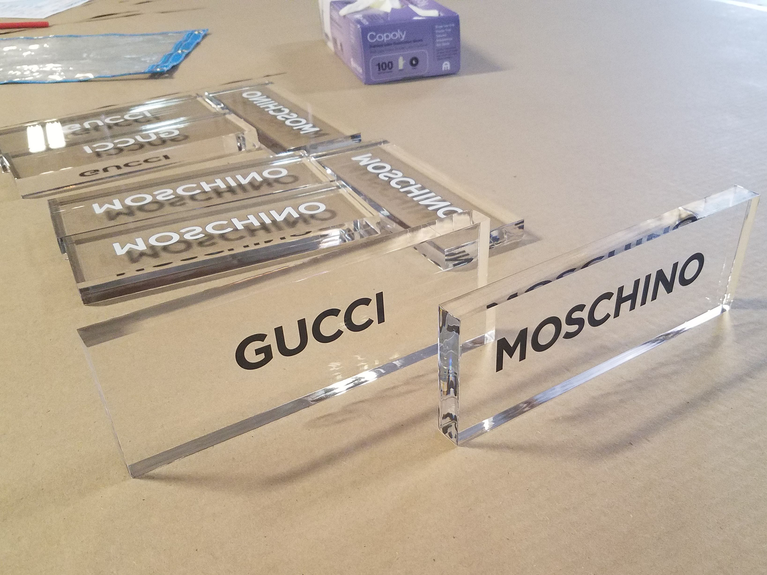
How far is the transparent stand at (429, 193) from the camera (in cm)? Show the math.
Endpoints: (335, 151), (506, 249)
Real span ≈ 16.2 cm
Apparent span = √((506 − 335)² + (249 − 151)²) = 197 px
Focal length ≈ 710 px
Depth = focal length × real span / apparent span = 710 × 16.2 / 197 = 58.4 cm
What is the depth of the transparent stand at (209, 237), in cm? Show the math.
Endpoints: (72, 272), (370, 207)
Real span ≈ 22.2 cm
Apparent span = √((370 − 72)² + (272 − 207)²) = 305 px
Depth = focal length × real span / apparent span = 710 × 22.2 / 305 = 51.7 cm
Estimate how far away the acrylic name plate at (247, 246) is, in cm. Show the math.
Endpoints: (74, 277), (375, 210)
Real span ≈ 22.5 cm
Apparent span = √((375 − 74)² + (277 − 210)²) = 308 px
Depth = focal length × real span / apparent span = 710 × 22.5 / 308 = 51.9 cm
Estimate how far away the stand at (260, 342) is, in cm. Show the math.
Endpoints: (104, 405), (486, 265)
Real span ≈ 20.5 cm
Apparent span = √((486 − 104)² + (405 − 265)²) = 407 px
Depth = focal length × real span / apparent span = 710 × 20.5 / 407 = 35.8 cm
